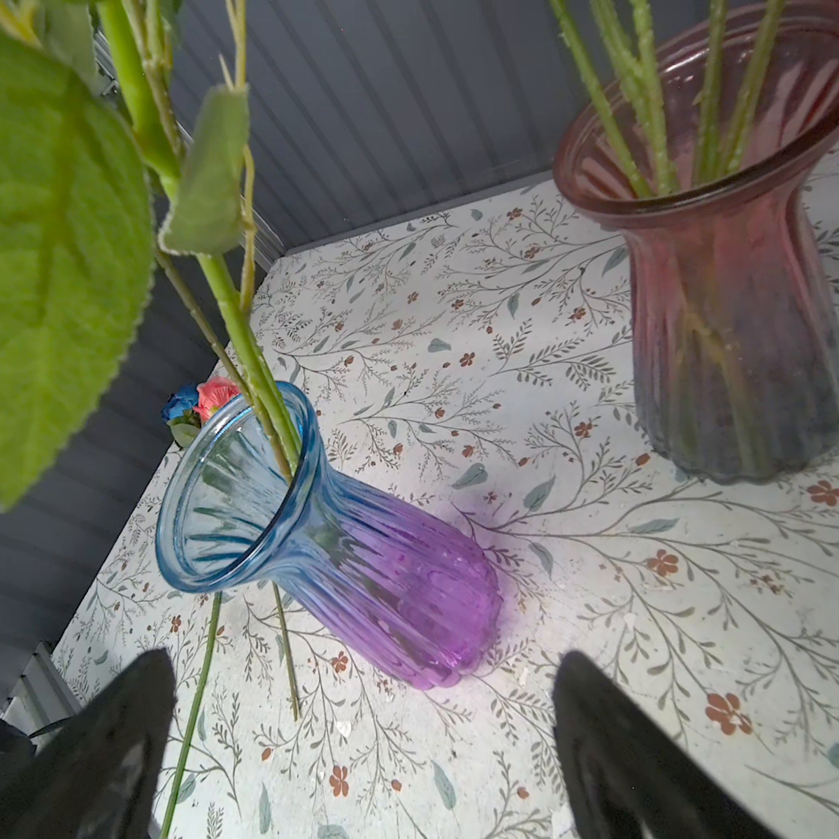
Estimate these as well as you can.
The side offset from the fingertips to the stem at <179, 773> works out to 6.4 in left.
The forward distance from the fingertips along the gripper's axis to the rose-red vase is 5.5 in.
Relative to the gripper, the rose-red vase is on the right.
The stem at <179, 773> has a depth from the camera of 16.7 in.
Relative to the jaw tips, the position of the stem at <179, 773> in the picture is lower.
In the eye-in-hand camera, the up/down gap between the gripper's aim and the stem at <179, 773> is 14.9 in down.
